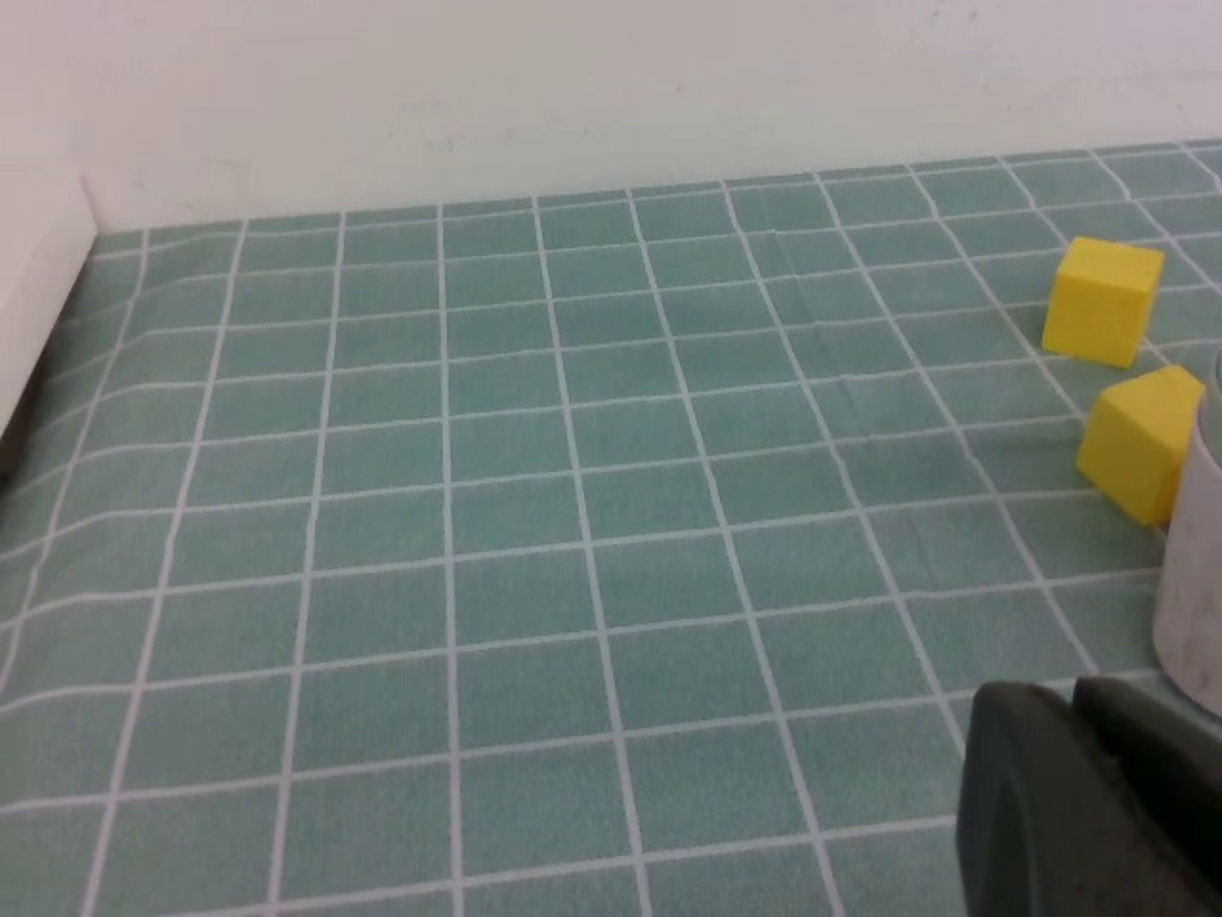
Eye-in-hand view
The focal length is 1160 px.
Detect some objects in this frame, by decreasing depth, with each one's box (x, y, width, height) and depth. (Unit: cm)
yellow cube: [1043, 237, 122, 132]; 49.1 cm
yellow cube: [1077, 365, 128, 160]; 41.0 cm

